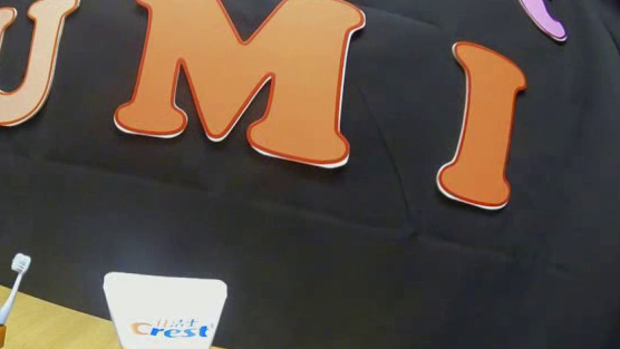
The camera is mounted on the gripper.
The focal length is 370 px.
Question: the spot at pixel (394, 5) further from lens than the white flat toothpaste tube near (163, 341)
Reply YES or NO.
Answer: YES.

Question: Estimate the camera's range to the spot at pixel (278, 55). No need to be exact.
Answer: 21 in.

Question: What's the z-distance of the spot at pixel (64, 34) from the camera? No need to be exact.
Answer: 20 in.

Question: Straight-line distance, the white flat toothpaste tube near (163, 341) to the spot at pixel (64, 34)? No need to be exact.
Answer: 26 in.

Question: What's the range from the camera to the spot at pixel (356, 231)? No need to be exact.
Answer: 21 in.

